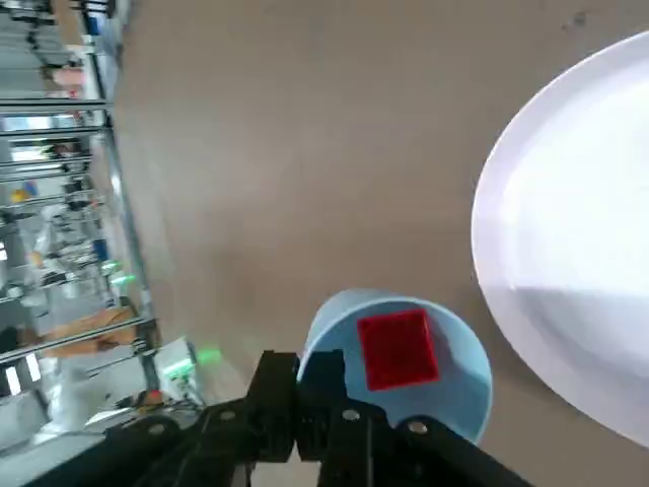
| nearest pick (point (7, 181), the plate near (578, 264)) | The plate near (578, 264) |
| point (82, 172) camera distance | 4506 mm |
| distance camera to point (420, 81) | 274 mm |
